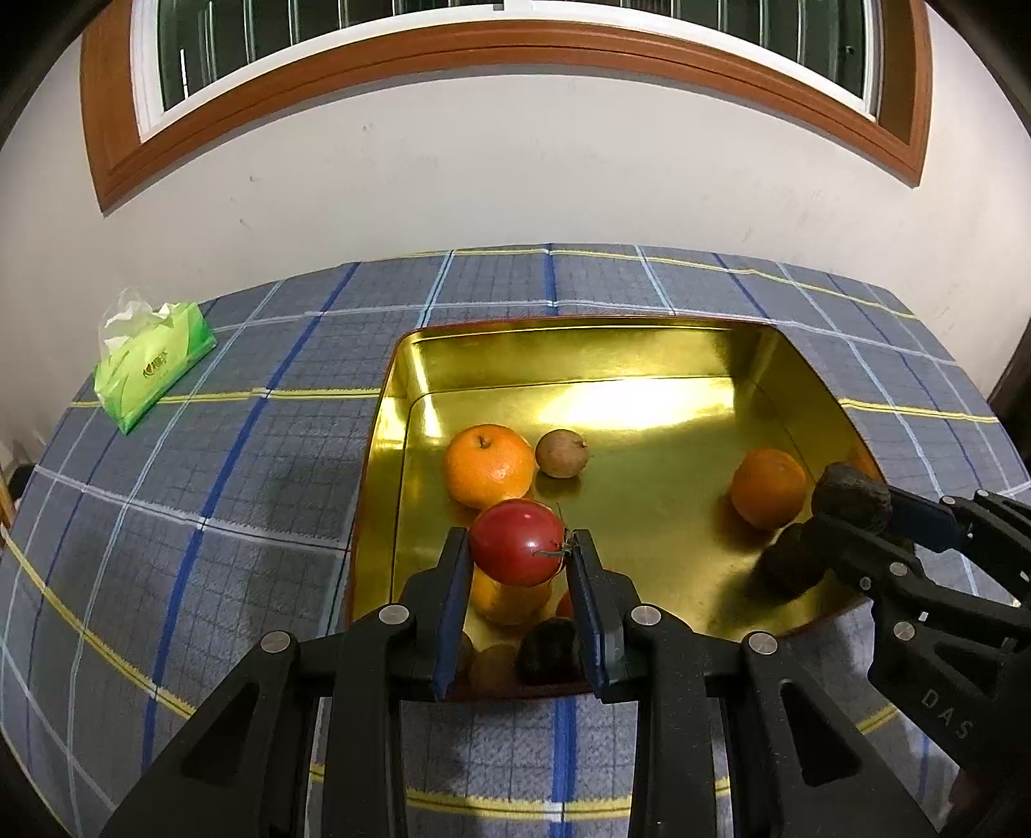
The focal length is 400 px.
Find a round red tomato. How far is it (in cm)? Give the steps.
Location: (513, 534)
Edge pixels: (469, 537), (561, 546)
Size in the image = √((561 − 469)² + (546 − 537)²) = 92 px
Real size ≈ 2.7 cm
Distance from the camera = focal length × real size / size in the image = 400 × 2.7 / 92 = 11.7 cm
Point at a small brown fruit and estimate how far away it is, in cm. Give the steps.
Location: (564, 455)
Edge pixels: (562, 429), (562, 477)
Size in the image = 477 − 429 = 48 px
Real size ≈ 2.3 cm
Distance from the camera = focal length × real size / size in the image = 400 × 2.3 / 48 = 19.2 cm
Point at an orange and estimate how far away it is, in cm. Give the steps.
Location: (488, 463)
Edge pixels: (445, 477), (532, 451)
Size in the image = √((532 − 445)² + (477 − 451)²) = 91 px
Real size ≈ 4.1 cm
Distance from the camera = focal length × real size / size in the image = 400 × 4.1 / 91 = 18.0 cm
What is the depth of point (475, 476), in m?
0.170
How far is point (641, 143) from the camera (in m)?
0.408
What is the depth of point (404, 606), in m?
0.079
